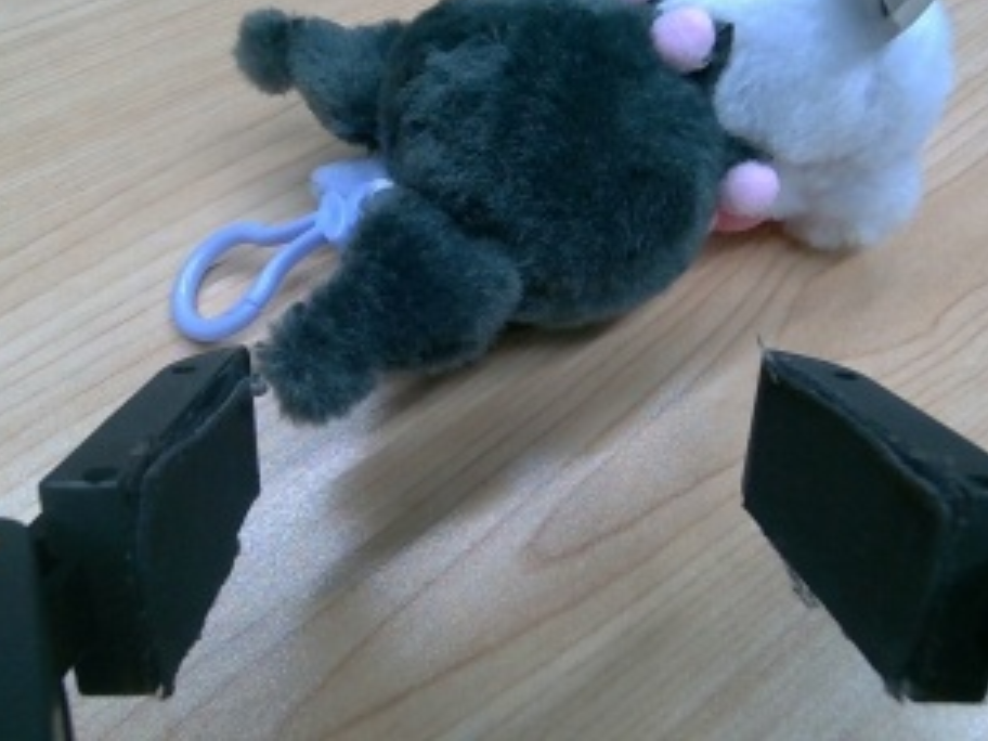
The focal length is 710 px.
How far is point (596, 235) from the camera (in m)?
0.109
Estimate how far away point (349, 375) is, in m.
0.101
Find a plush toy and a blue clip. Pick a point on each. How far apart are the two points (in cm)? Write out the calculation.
Plush toy: at (833, 82), depth ≈ 11.3 cm
Blue clip: at (346, 180), depth ≈ 14.2 cm
Difference in the image plane ≈ 8.2 cm
Depth difference = 14.2 - 11.3 = 2.9 cm
Straight-line distance = √(difference in the image plane² + depth difference²) = √(8.2² + 2.9²) = 8.7 cm
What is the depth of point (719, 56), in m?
0.115
